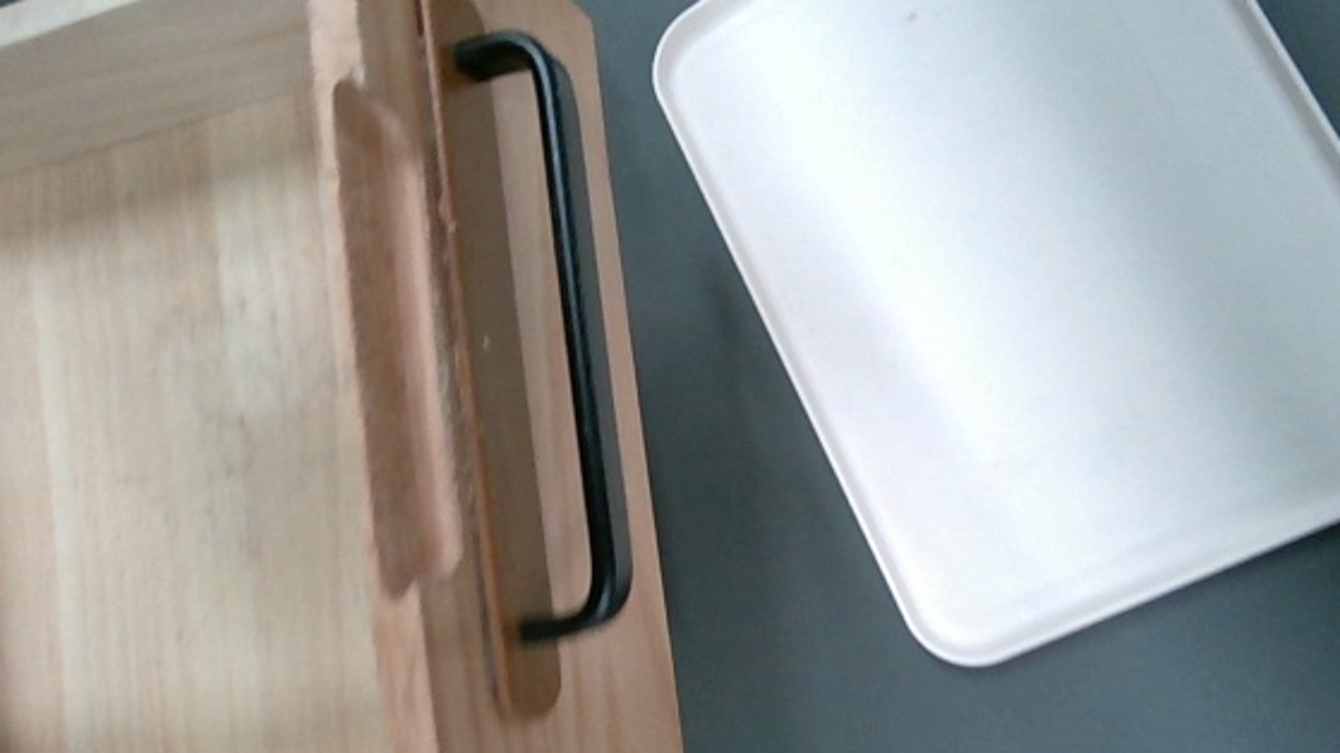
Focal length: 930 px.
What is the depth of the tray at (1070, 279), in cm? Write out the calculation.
Actual span ≈ 27.3 cm
Edge pixels: (783, 359), (1318, 105)
Span in pixels = √((1318 - 783)² + (359 - 105)²) = 592 px
Depth = focal length · actual span / span in pixels = 930 · 27.3 / 592 = 42.9 cm
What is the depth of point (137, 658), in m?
0.37
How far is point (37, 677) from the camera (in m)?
0.39
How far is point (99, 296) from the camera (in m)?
0.38
